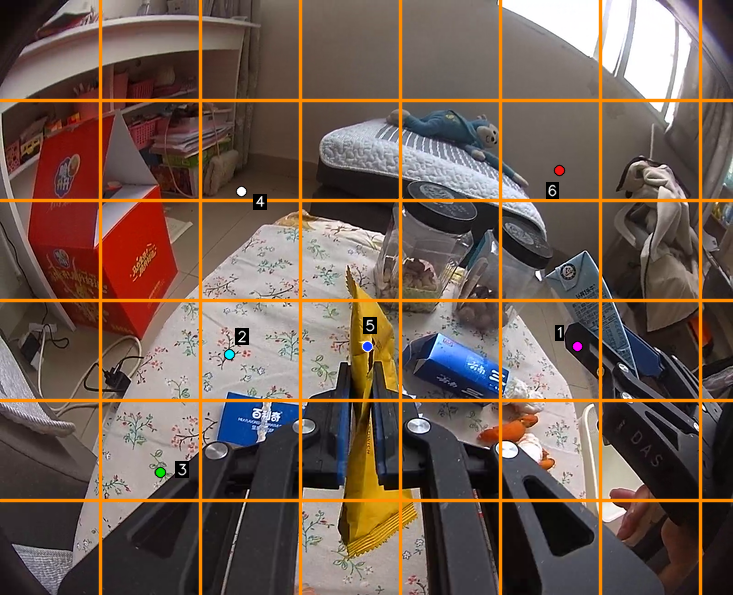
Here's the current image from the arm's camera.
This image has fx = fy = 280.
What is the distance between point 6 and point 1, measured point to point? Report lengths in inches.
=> 49.6 inches
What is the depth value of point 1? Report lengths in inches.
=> 5.0 inches
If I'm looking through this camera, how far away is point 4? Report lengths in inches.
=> 41.8 inches
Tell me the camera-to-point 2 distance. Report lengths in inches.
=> 12.0 inches
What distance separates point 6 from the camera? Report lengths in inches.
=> 36.4 inches
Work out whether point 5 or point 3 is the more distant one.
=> Point 3
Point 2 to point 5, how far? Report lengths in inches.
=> 9.9 inches
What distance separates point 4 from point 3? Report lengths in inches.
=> 44.4 inches
